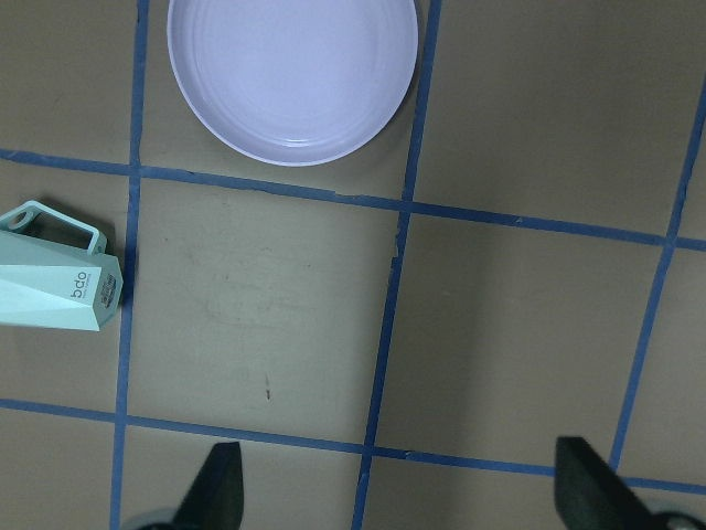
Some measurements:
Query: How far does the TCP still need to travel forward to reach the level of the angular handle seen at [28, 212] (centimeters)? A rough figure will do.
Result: 30
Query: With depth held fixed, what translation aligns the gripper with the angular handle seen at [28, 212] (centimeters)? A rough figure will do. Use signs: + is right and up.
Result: (-30, +7)
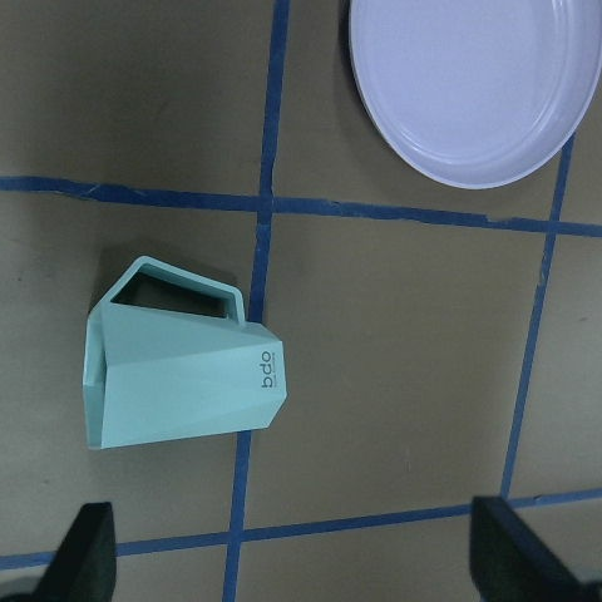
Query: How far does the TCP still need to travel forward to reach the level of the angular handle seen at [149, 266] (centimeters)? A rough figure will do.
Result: 19
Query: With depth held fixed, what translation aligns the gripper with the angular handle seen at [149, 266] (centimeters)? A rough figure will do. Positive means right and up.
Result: (-7, +6)
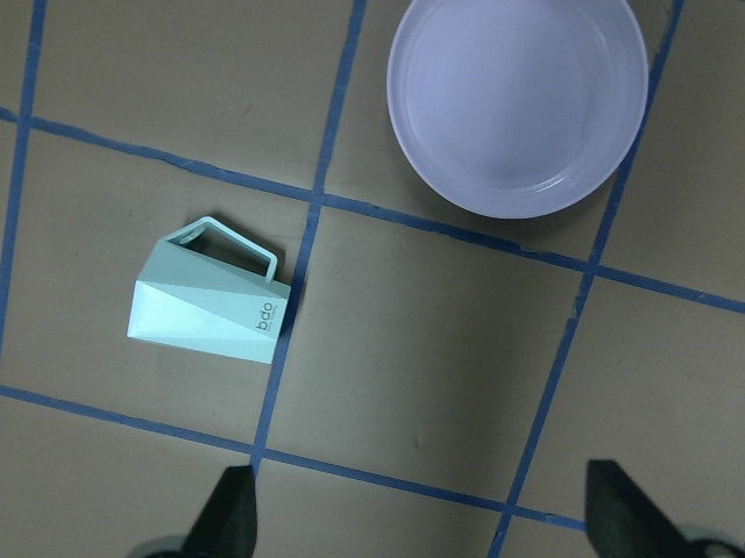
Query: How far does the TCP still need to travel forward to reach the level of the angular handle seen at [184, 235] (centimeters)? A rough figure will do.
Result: 28
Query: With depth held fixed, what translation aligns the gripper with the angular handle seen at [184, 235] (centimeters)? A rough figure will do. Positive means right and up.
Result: (-17, +6)
